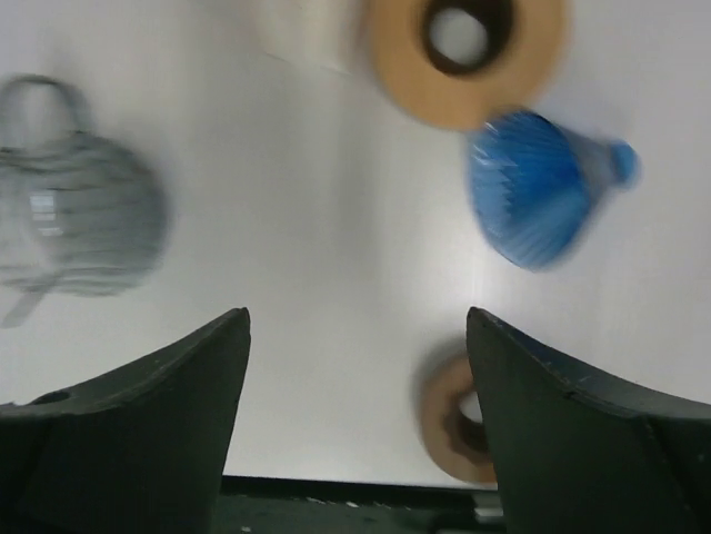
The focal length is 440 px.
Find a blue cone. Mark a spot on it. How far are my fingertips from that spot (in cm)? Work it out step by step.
Where the fingertips would meet: at (357, 319), depth: about 14.9 cm
Blue cone: at (539, 200), depth: about 27.8 cm
Ahead = object depth - fingertip depth = 27.8 - 14.9 = 12.9 cm
Right of the fingertips: about 11.6 cm
Down from the fingertips: about -6.1 cm
Distance = sqrt(ahead^2 + right^2 + down^2) = sqrt(12.9^2 + 11.6^2 + (-6.1)^2) = 18.4 cm
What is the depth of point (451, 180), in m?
0.29
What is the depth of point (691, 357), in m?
0.31
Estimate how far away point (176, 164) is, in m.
0.30
